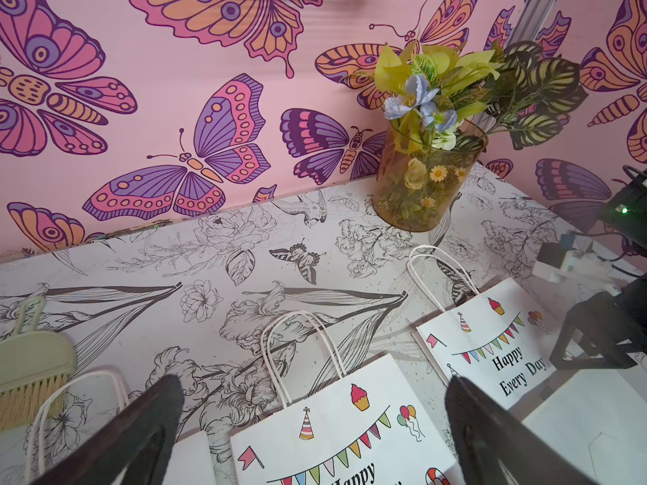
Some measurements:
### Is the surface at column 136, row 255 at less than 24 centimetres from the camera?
no

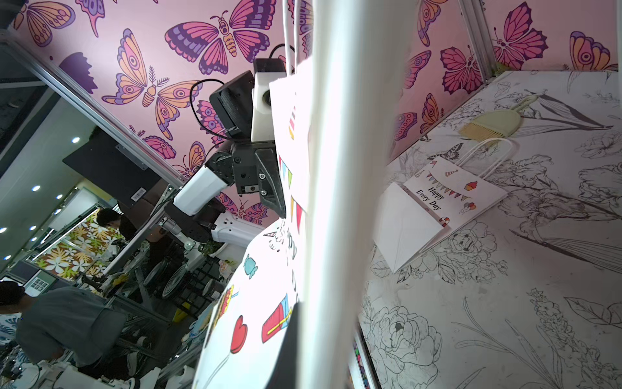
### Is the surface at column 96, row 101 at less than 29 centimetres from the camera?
no

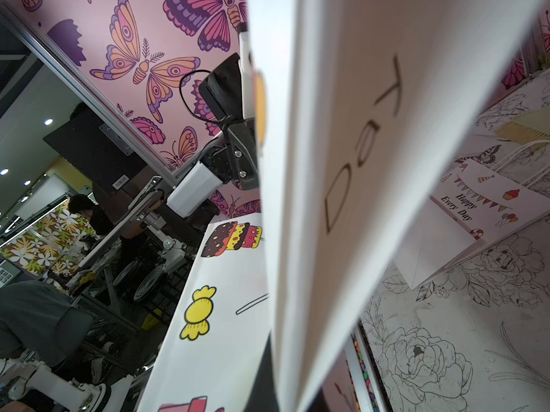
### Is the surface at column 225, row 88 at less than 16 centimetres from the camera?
no

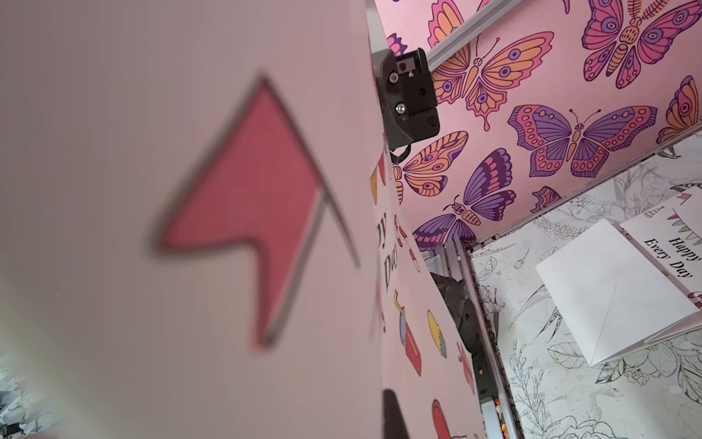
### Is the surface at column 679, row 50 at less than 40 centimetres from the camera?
no

